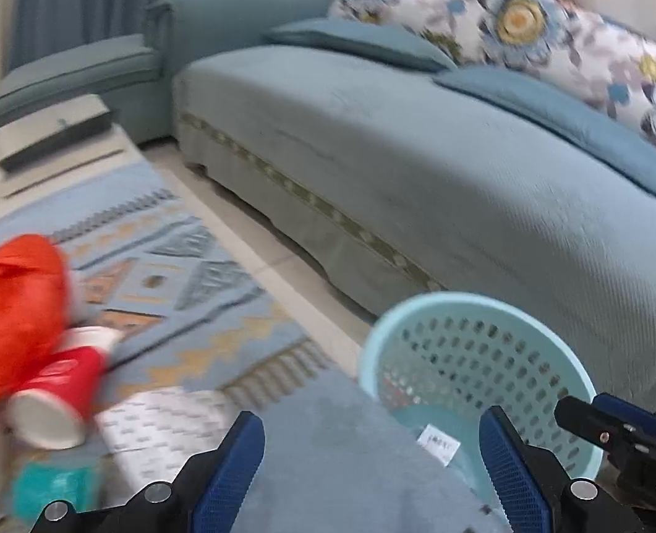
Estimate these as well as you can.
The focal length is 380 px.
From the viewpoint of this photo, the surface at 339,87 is 76.8 cm away.
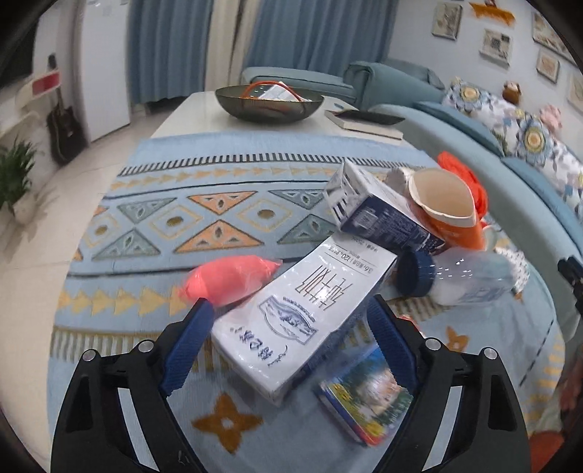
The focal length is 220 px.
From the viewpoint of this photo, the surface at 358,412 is 10.1 cm away.
